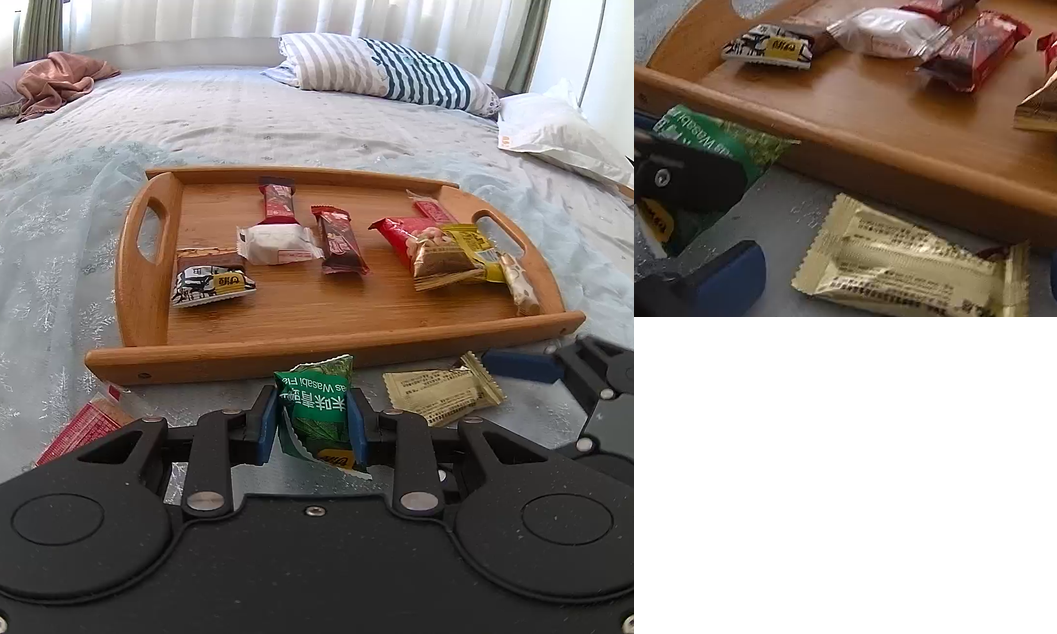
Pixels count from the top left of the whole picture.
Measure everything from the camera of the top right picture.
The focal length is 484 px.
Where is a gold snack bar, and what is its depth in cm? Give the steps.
Pixel: (915, 269)
Edge pixels: (812, 241), (1028, 300)
Span in pixels = sqrt((1028 - 812)**2 + (300 - 241)**2) = 224 px
Physical span ~ 7.6 cm
Distance = focal length * physical span / span in pixels = 484 * 7.6 / 224 = 16.4 cm
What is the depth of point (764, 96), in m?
0.245
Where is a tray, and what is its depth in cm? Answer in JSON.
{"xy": [1045, 198], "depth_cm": 16.3}
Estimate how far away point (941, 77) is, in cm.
24.5
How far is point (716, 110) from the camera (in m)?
0.204
